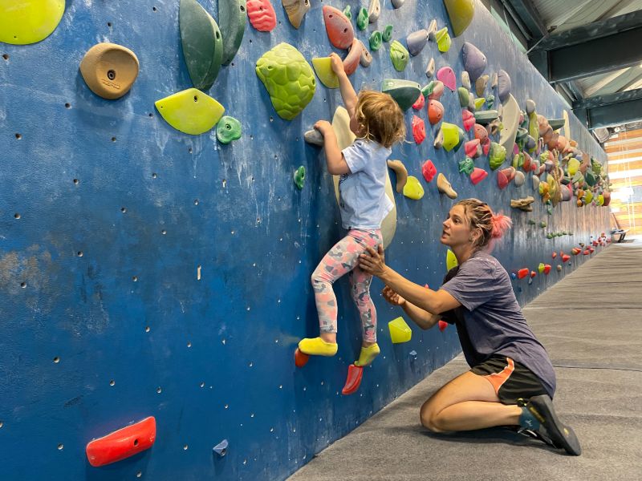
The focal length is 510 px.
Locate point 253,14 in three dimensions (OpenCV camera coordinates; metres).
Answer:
(-0.18, -0.61, 1.37)

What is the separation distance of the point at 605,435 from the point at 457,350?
1.23m

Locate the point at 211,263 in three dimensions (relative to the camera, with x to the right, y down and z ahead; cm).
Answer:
(-26, 5, 123)

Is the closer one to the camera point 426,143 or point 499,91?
point 426,143

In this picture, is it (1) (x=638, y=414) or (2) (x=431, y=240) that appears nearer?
(1) (x=638, y=414)

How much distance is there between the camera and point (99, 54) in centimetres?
95

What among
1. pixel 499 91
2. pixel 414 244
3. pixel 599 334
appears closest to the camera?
pixel 414 244

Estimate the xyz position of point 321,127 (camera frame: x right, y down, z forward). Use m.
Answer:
(0.00, -0.35, 1.57)

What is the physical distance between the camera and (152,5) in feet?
3.56

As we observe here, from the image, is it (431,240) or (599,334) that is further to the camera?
(599,334)

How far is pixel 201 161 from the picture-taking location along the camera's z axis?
1208 mm

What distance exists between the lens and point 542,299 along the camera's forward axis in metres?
4.61

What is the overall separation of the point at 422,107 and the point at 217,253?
1.51 meters

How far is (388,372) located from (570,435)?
0.73 metres

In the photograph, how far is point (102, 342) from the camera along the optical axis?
0.97 m

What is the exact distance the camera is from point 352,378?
70.6 inches

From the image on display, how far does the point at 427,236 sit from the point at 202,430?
1587mm

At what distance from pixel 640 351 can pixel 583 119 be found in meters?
10.7

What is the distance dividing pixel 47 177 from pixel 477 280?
4.35 feet

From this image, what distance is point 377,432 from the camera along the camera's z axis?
1.77 m

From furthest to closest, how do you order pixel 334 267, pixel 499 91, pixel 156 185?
1. pixel 499 91
2. pixel 334 267
3. pixel 156 185

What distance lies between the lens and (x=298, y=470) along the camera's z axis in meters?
1.51

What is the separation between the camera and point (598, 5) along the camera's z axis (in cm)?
745
